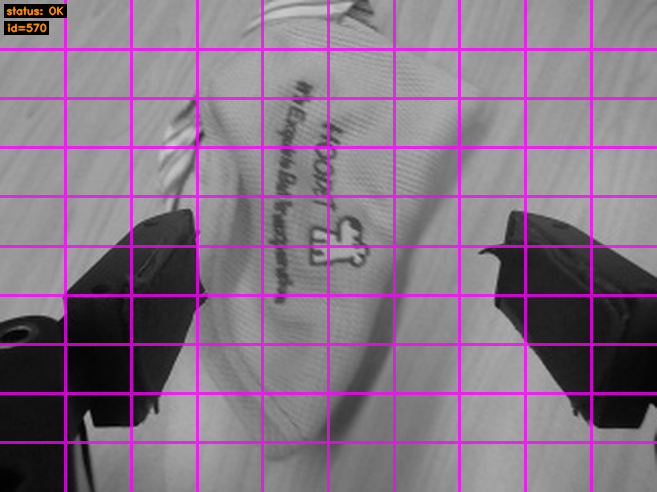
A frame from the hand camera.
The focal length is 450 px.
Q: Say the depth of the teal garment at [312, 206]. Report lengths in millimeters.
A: Approximately 175mm.
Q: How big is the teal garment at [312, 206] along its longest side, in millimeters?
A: Approximately 169mm.
